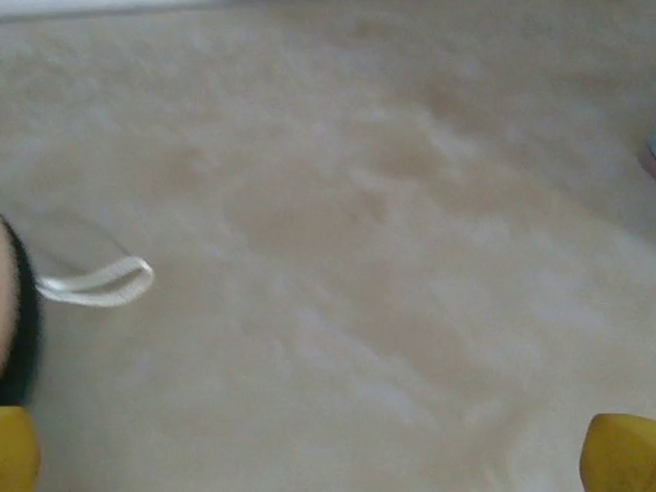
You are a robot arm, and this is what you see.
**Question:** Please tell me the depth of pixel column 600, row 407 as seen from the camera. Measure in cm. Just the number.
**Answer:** 18.4

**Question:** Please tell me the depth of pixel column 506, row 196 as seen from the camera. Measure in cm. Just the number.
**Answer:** 25.6

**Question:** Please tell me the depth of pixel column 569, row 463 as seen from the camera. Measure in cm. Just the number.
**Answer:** 17.1

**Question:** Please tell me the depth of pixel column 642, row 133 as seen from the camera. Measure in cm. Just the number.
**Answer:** 29.2

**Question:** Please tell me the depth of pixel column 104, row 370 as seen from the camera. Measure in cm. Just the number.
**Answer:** 19.0

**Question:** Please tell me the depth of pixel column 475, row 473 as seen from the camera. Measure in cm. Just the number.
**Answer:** 16.8

